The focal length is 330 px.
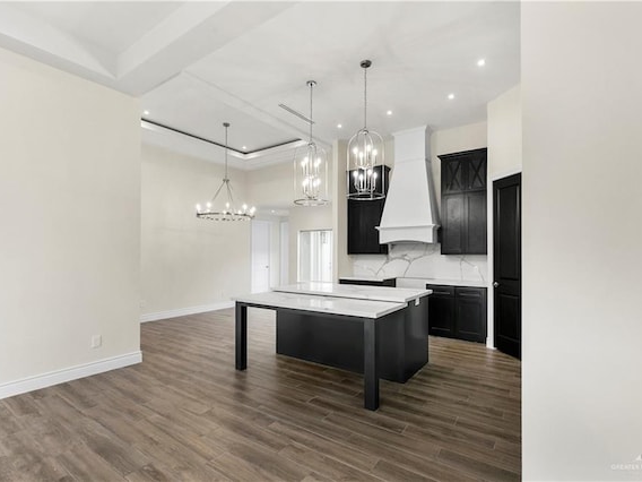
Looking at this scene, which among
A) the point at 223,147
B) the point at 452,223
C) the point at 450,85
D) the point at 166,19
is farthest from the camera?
the point at 223,147

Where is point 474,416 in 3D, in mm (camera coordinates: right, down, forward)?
(1210, 1391, 2638)

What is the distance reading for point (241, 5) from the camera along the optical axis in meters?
2.47

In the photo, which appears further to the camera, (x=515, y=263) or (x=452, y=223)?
(x=452, y=223)

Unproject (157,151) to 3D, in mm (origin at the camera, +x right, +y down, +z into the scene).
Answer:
(-3233, -1777, 6456)

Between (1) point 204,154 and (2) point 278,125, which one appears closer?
(2) point 278,125

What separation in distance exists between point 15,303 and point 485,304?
5550 mm

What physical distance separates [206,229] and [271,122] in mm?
3150

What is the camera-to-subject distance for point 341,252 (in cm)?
625

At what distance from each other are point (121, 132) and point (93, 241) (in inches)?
51.3

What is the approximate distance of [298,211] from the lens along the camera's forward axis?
8677 millimetres

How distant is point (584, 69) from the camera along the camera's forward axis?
4.49 feet

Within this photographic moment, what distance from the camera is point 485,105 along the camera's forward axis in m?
4.79

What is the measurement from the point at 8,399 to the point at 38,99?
2.82 meters

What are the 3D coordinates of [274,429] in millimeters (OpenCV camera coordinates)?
(-346, 1382, 2417)

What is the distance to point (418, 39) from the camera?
323 centimetres

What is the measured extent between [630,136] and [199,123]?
18.4ft

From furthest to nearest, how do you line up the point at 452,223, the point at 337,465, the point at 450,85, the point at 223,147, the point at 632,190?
the point at 223,147
the point at 452,223
the point at 450,85
the point at 337,465
the point at 632,190

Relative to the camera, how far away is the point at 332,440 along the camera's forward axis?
2282 mm

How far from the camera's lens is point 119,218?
3791 millimetres

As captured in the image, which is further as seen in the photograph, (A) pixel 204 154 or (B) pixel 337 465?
(A) pixel 204 154

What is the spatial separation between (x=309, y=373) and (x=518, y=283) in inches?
110

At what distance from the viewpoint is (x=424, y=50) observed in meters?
3.42
